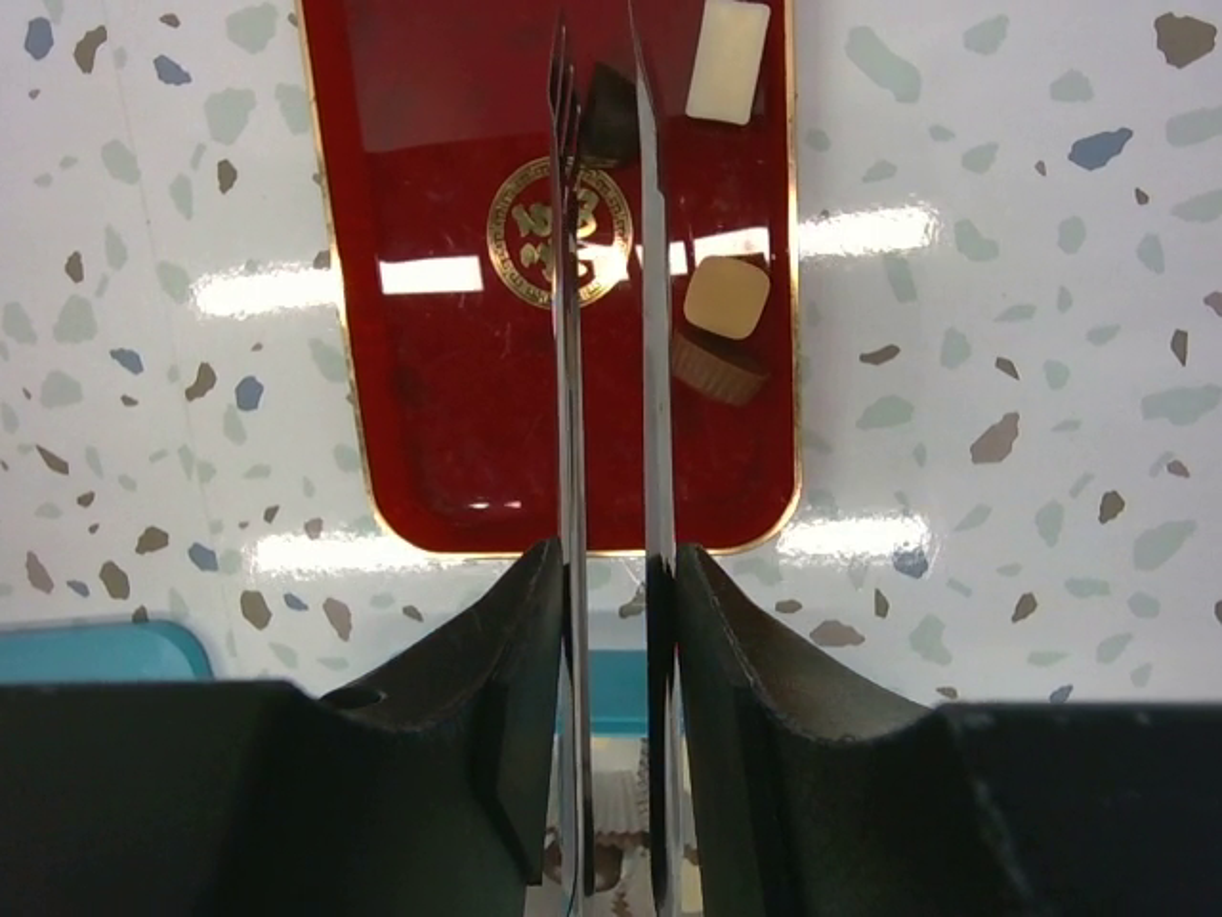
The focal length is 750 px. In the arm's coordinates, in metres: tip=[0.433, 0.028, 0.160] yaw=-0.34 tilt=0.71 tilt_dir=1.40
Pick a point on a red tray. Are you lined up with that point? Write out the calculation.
Red tray: pixel (430, 100)
Where the gripper would land if lowered straight down: (677, 450)
Gap right in the image ≈ -0.093 m
Gap up in the image ≈ 0.130 m
Image right, in the arm's axes = (cos(yaw), sin(yaw)) = (cos(-0.34), sin(-0.34)) = (0.943, -0.333)
Image up, in the arm's axes = (-sin(yaw), cos(yaw)) = (0.333, 0.943)
Move = gap right × image right + gap up × image up = -0.093 × (0.943, -0.333) + 0.130 × (0.333, 0.943) = (-0.044, 0.154) m
Target = tip + move = (0.433, 0.028) + (-0.044, 0.154) = (0.389, 0.182) m
Length of the move = √((-0.044)² + 0.154²) = 0.160 m
Lined up (within 0.02 m)? 0.160 ≥ 0.02, so no
